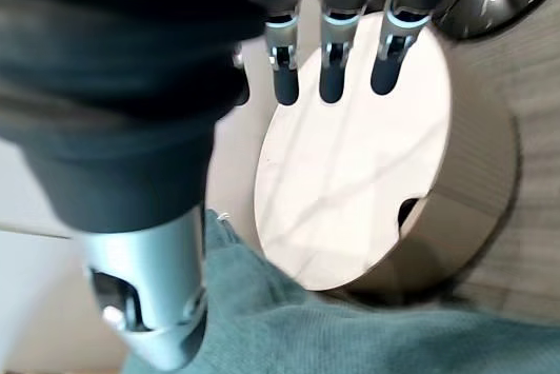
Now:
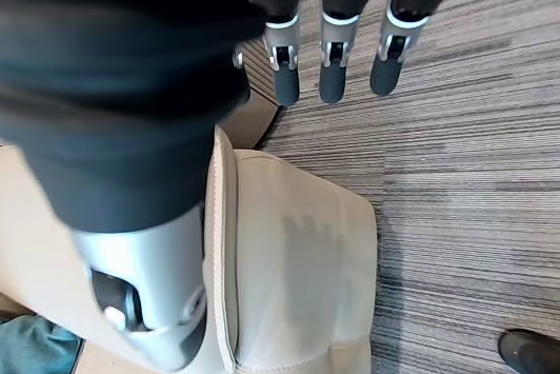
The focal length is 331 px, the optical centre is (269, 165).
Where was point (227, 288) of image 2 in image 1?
out of view
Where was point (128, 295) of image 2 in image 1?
on the gripper
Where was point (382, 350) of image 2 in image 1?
out of view
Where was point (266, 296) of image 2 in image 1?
out of view
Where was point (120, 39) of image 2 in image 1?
on the gripper
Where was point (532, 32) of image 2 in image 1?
out of view
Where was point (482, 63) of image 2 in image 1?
out of view
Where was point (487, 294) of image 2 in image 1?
out of view
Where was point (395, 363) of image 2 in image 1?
out of view
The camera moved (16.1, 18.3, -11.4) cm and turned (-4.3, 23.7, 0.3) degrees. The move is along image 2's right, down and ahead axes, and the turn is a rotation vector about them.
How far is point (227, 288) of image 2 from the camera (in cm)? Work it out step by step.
In image 1: out of view, so can't triangulate
Depth ≈ 31.7 cm
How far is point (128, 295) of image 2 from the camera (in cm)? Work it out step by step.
In image 1: it moves with the camera, so can't triangulate
Depth ≈ 7.7 cm
